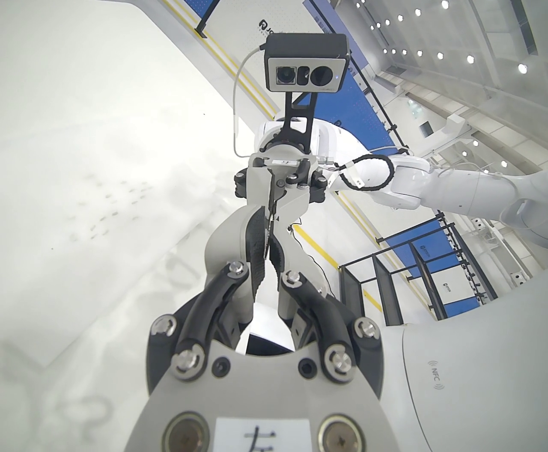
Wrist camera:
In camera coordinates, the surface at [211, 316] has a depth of 0.069 m.
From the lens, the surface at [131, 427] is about 0.174 m away.
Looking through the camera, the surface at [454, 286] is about 4.096 m away.
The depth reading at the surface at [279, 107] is 2.846 m.
